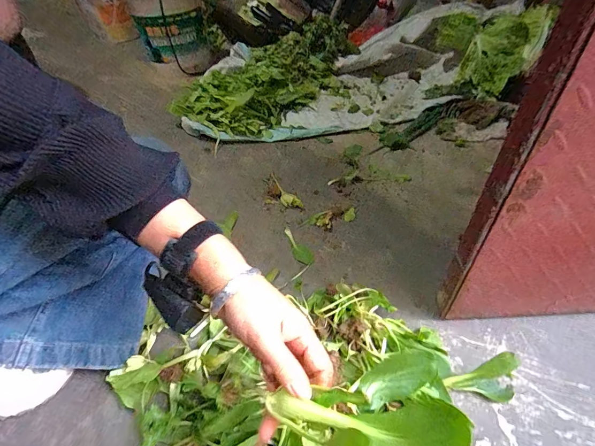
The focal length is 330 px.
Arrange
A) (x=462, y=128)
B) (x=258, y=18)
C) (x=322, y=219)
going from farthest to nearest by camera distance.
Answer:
1. (x=258, y=18)
2. (x=462, y=128)
3. (x=322, y=219)

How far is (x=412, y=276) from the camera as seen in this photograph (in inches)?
23.88

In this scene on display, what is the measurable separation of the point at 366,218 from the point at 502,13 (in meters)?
0.84

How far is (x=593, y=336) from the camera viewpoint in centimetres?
51.3

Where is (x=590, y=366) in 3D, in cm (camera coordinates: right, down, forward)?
(43.4, 21.2, 48.3)

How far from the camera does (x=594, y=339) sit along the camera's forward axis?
0.51 metres

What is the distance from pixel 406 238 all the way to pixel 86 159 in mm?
573

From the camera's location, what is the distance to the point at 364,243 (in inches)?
26.80

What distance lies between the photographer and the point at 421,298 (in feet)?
1.88

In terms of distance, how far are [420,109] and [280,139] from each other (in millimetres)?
451

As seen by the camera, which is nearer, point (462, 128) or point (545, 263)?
point (545, 263)

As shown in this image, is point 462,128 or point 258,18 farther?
point 258,18

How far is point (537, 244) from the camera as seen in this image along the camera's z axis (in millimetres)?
408

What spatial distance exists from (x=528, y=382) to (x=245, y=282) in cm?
45.9

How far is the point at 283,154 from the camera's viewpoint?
0.94 meters

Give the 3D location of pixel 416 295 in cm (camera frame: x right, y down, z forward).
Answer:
(21.1, 12.9, 58.0)

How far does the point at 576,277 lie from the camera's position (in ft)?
1.49

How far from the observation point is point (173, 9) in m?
1.13

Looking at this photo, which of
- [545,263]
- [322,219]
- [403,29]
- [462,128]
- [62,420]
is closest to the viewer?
[545,263]

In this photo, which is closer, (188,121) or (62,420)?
(62,420)

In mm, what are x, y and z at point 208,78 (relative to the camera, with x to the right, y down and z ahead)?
(-300, -488, 1100)

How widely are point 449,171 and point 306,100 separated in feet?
1.66

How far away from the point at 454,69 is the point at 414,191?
2.075 feet
